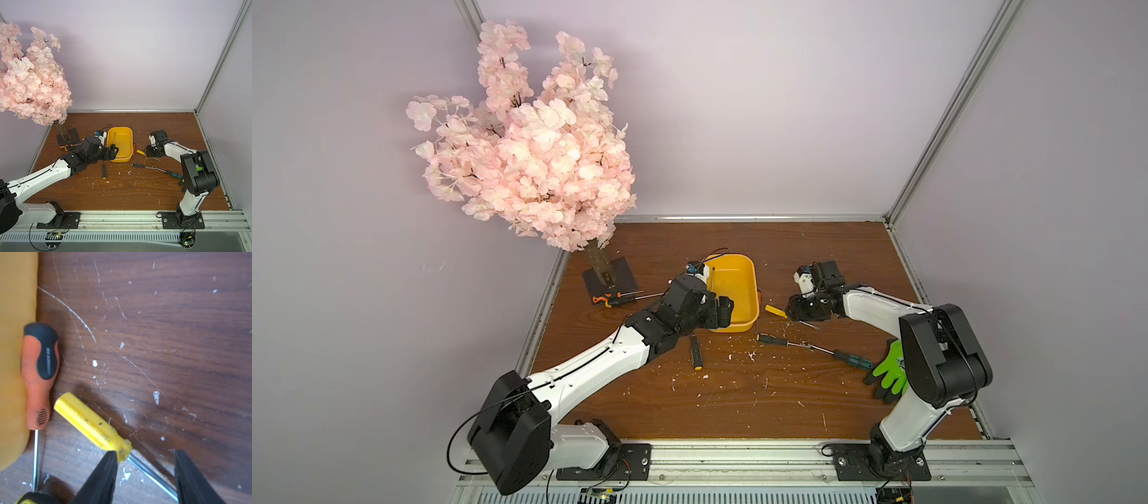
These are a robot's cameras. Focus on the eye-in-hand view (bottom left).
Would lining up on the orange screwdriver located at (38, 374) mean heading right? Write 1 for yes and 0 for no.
0

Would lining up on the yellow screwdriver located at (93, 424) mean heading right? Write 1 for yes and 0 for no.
0

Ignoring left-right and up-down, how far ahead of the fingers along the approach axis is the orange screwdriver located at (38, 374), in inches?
About 1.4 inches.

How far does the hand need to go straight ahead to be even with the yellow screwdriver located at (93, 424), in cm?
About 1.8 centimeters.

